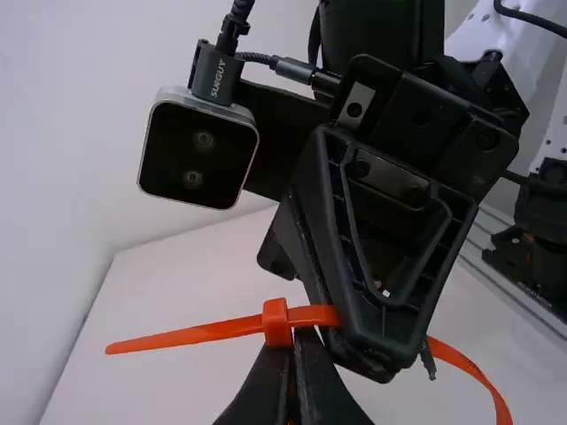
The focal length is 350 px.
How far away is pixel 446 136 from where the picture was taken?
0.421ft

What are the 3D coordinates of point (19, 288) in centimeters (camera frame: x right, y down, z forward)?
(-42.8, 11.4, 54.0)

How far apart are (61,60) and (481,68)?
2.610 ft

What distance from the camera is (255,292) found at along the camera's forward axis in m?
0.62

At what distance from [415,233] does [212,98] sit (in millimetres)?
92

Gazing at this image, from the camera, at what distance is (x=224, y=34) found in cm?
12.5

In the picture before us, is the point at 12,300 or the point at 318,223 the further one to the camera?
the point at 12,300

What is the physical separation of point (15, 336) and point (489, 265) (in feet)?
2.32

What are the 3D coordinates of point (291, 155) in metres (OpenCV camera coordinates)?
(0.000, -0.027, 0.157)

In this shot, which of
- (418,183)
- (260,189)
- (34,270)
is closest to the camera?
(418,183)

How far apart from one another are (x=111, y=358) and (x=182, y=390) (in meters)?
0.16

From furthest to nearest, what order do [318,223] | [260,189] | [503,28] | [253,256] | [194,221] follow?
[194,221] → [253,256] → [503,28] → [260,189] → [318,223]

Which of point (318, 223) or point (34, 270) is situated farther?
point (34, 270)

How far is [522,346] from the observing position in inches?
16.44

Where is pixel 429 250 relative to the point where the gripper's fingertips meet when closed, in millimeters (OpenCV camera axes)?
(39, -25, 3)

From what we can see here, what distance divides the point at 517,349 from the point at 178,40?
0.81m

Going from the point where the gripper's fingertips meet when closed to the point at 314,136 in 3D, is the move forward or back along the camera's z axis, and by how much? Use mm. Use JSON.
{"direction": "forward", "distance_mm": 28}

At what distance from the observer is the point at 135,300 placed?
0.68m

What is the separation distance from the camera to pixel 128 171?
82.5 centimetres

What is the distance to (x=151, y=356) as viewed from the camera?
536mm

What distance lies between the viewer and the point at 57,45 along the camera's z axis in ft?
2.27

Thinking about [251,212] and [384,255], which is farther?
[251,212]

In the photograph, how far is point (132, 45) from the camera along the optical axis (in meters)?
0.72

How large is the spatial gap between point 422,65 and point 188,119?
14.6cm

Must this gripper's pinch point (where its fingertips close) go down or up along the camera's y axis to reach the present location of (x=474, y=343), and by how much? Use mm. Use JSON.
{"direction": "down", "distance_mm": 129}

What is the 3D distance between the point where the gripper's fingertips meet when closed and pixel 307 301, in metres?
0.49

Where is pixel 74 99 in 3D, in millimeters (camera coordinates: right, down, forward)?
(-466, -251, 737)
